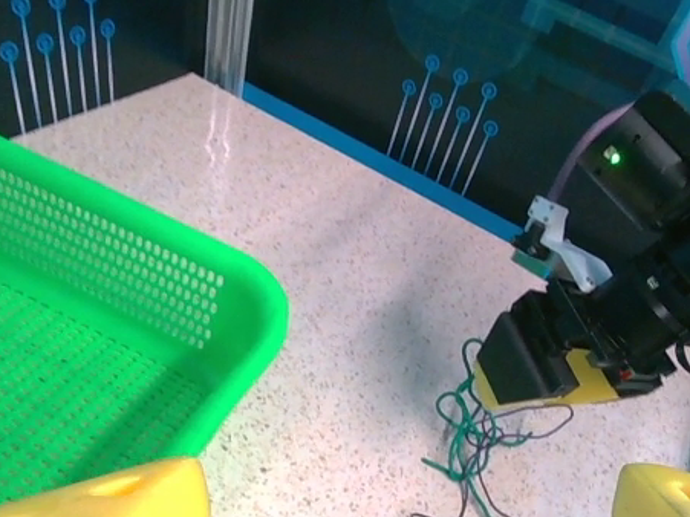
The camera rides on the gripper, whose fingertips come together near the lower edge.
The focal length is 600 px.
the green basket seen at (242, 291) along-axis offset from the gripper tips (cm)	28.3
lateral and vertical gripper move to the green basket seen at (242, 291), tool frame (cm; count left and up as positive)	(11.4, -12.0)
